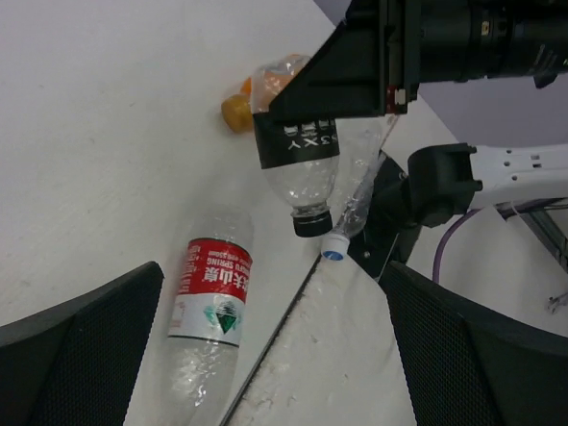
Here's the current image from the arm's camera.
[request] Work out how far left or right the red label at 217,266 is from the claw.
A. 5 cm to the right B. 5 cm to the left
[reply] B
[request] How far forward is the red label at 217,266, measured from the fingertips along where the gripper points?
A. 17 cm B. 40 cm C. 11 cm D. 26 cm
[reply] C
